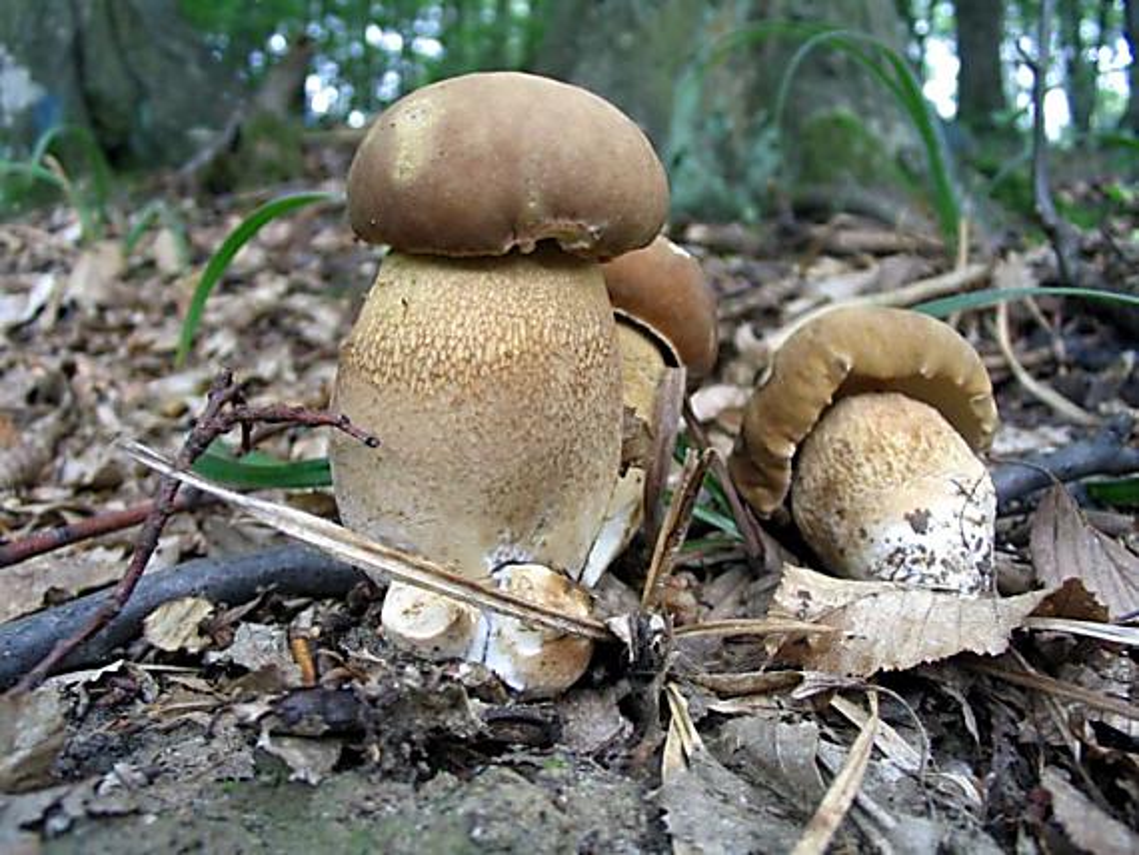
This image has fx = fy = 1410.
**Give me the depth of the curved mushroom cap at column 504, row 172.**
Around 381 millimetres

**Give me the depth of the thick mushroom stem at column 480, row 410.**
Around 397 millimetres

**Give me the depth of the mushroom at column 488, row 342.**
Around 399 millimetres

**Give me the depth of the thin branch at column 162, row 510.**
Around 351 millimetres

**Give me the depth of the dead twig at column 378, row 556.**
Around 386 millimetres

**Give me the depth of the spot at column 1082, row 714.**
Around 373 millimetres

